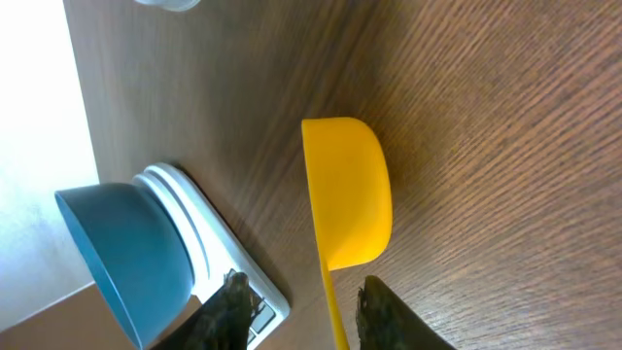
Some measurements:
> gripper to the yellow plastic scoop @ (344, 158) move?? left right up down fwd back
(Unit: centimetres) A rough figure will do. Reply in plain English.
To get to the yellow plastic scoop @ (344, 158): 1 centimeter right, 3 centimeters up and 4 centimeters forward.
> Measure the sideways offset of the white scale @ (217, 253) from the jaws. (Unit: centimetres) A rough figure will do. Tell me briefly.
Just about 8 centimeters left.
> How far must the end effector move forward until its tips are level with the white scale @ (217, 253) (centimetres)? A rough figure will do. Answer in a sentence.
The white scale @ (217, 253) is 16 centimeters ahead.
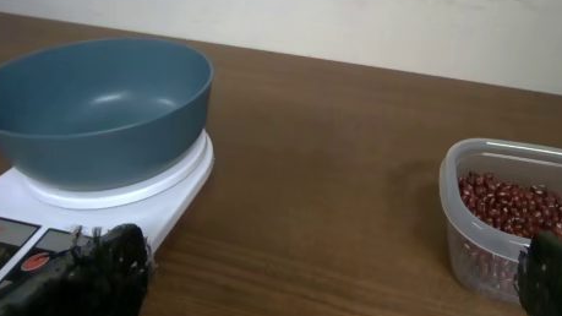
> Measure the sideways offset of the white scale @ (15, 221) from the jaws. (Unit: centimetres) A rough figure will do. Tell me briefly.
Just about 23 centimeters left.
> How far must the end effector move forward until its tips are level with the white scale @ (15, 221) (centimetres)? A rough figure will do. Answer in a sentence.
The white scale @ (15, 221) is 15 centimeters ahead.
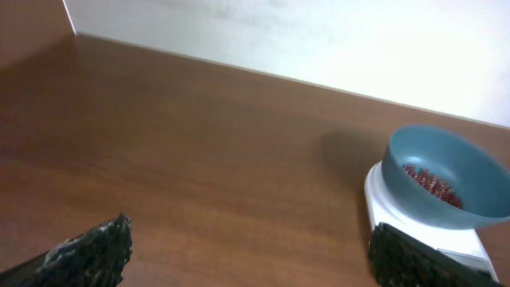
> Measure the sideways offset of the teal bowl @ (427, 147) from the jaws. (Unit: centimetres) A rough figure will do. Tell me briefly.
Just about 28 centimeters right.
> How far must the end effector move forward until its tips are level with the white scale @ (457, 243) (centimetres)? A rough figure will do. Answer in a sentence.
The white scale @ (457, 243) is 19 centimeters ahead.
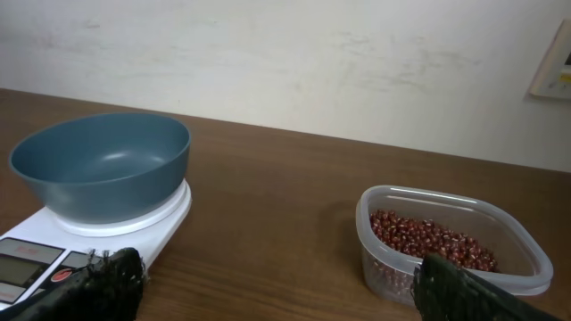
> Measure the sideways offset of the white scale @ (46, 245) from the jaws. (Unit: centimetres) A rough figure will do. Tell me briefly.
Just about 23 centimeters left.
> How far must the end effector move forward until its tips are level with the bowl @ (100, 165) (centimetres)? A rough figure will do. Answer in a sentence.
The bowl @ (100, 165) is 26 centimeters ahead.
